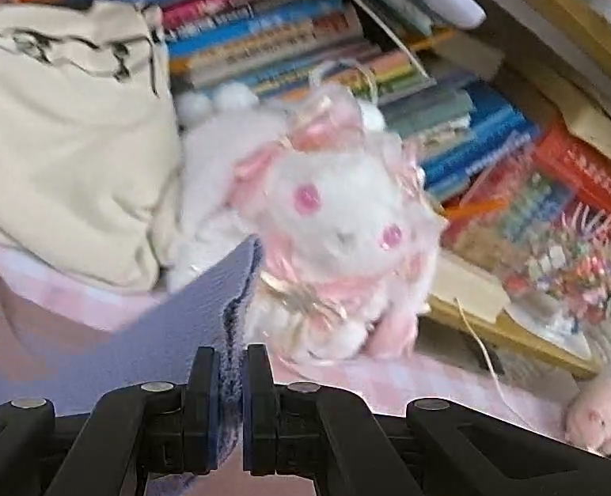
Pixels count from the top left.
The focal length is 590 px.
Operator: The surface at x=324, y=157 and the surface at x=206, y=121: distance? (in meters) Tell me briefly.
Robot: roughly 0.094 meters
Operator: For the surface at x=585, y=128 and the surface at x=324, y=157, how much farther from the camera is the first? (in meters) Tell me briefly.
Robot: About 0.178 meters further away.
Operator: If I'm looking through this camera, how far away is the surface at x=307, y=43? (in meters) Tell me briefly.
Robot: Its depth is about 0.450 meters.
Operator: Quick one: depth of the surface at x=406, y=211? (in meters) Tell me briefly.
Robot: About 0.383 meters from the camera.
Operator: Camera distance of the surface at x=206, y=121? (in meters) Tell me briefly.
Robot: Somewhere near 0.396 meters.
